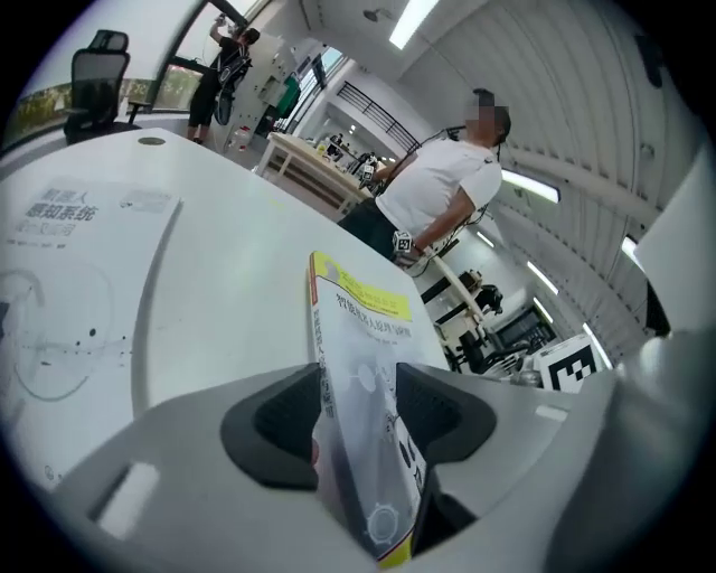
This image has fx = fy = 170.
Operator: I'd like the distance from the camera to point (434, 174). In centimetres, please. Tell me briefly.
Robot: In camera coordinates, point (434, 174) has a depth of 65.7 cm.
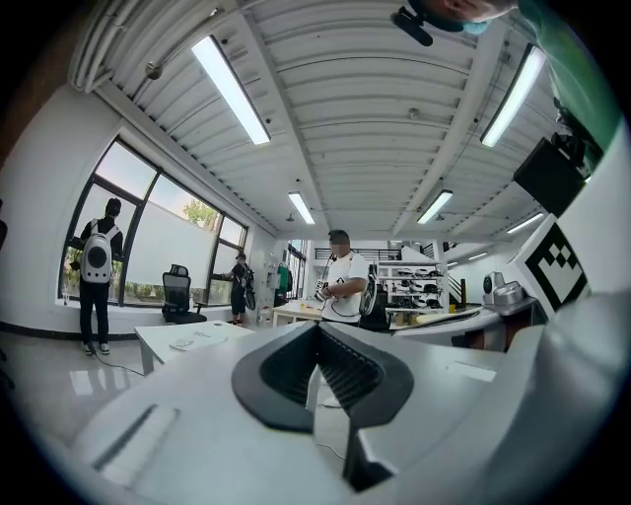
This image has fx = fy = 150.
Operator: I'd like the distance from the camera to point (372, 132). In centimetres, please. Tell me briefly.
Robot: In camera coordinates, point (372, 132) has a depth of 144.9 cm.
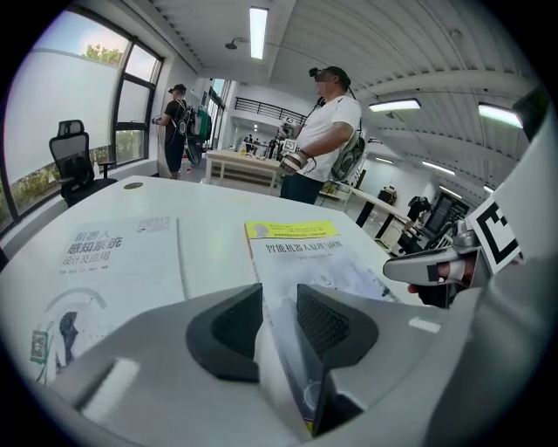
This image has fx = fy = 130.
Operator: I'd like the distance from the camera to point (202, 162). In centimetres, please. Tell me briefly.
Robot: In camera coordinates, point (202, 162) has a depth of 325.3 cm.
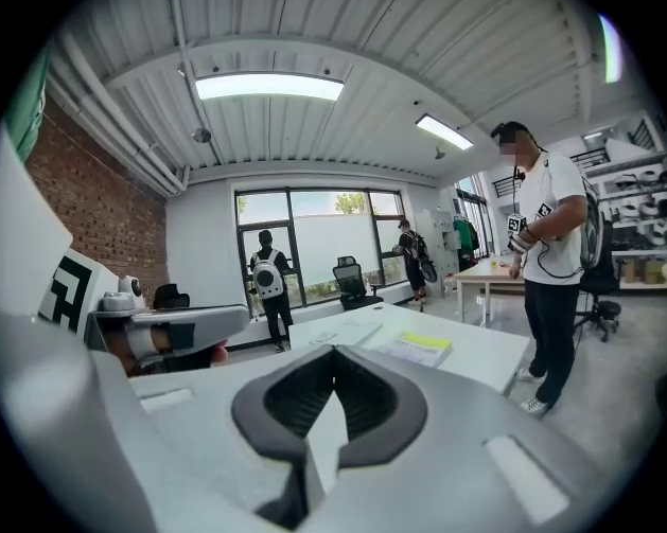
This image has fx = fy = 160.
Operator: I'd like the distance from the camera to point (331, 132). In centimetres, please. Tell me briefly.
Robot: In camera coordinates, point (331, 132) has a depth of 185.6 cm.
